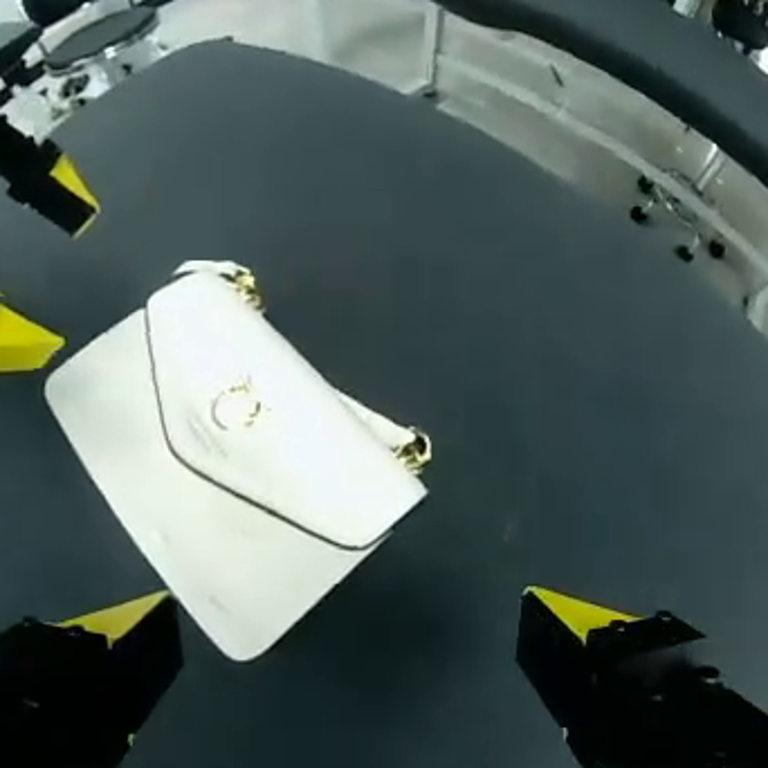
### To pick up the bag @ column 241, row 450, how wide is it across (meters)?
0.132 meters

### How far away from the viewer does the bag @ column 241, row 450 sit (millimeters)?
232 millimeters

